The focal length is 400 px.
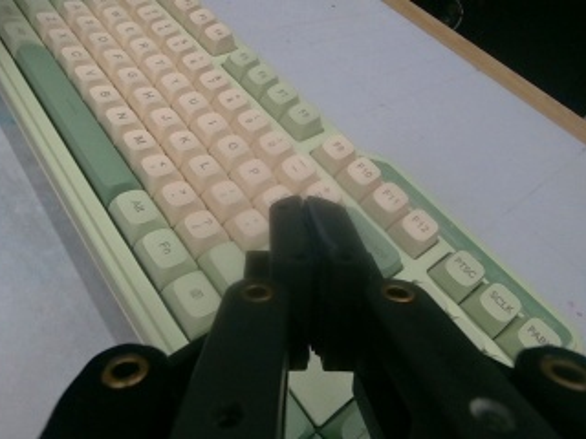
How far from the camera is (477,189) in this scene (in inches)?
11.00

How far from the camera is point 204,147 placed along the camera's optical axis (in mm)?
195

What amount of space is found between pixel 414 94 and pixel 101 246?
0.918 ft

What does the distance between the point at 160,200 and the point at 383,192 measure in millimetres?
103

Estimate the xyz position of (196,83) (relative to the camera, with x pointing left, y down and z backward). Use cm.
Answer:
(5.4, -7.7, -22.1)

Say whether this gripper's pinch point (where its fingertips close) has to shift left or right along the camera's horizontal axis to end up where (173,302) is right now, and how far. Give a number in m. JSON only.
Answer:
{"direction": "left", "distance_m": 0.048}

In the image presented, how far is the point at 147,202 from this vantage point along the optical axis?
0.546 feet

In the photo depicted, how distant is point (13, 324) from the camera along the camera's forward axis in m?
0.149

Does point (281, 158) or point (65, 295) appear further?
point (281, 158)

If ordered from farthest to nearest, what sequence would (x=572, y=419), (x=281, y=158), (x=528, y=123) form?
(x=528, y=123) → (x=281, y=158) → (x=572, y=419)

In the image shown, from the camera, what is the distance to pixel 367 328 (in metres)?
0.074

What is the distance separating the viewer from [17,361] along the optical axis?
0.464 ft

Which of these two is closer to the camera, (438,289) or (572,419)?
(572,419)

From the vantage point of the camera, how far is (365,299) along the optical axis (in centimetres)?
7.5

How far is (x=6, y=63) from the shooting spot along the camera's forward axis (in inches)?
8.10

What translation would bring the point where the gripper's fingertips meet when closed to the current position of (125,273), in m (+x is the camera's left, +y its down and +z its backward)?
(0.068, 0.015, -0.040)

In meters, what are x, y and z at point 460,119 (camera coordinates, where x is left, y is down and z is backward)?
(-0.136, -0.081, -0.330)

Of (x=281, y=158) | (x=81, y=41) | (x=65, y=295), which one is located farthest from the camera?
(x=81, y=41)

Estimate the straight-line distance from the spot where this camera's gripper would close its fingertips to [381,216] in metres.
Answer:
0.086

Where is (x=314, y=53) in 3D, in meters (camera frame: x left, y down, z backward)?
(-0.017, -0.141, -0.338)

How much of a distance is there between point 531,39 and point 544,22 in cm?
6.3

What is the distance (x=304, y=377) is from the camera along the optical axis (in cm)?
14.3

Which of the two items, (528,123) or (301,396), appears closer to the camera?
(301,396)

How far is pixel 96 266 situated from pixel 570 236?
291 mm

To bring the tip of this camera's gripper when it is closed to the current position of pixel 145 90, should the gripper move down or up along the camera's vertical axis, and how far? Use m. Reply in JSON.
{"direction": "up", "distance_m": 0.075}

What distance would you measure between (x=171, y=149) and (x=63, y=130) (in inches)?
2.04
